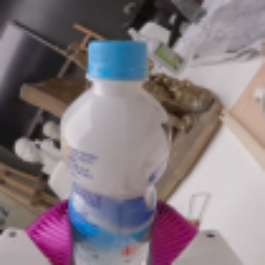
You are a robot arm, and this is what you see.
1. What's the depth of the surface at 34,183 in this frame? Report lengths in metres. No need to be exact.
~2.86 metres.
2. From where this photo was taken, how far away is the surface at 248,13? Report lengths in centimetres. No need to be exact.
~47 centimetres.
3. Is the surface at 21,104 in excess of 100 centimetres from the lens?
Yes.
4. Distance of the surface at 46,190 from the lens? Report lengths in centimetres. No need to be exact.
~294 centimetres.
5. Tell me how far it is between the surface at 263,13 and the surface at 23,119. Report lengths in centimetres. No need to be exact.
~262 centimetres.
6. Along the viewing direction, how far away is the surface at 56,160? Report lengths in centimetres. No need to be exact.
~237 centimetres.
